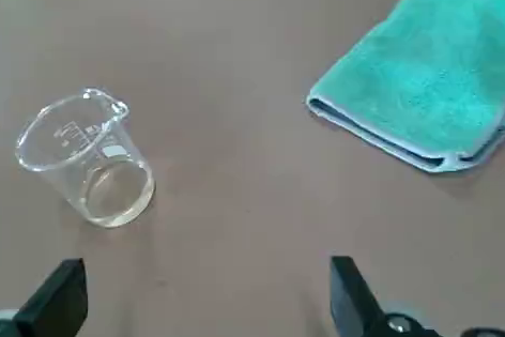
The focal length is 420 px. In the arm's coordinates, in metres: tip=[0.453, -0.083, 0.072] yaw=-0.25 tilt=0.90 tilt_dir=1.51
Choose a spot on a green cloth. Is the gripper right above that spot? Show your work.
Green cloth: pixel (431, 82)
Spot straight below the gripper: (253, 320)
Gap right in the picture ≈ 0.124 m
Gap up in the picture ≈ 0.128 m
Picture right, in the arm's axes = (cos(yaw), sin(yaw)) = (cos(-0.25), sin(-0.25)) = (0.969, -0.247)
Picture up, in the arm's axes = (-sin(yaw), cos(yaw)) = (0.247, 0.969)
Move = gap right · picture right + gap up · picture up = 0.124 · (0.969, -0.247) + 0.128 · (0.247, 0.969) = (0.152, 0.093) m
New position = tip + move = (0.453, -0.083) + (0.152, 0.093) = (0.605, 0.010) m
Length of the move = √(0.152² + 0.093²) = 0.178 m
Lined up (within 0.02 m)? 0.178 ≥ 0.02, so no
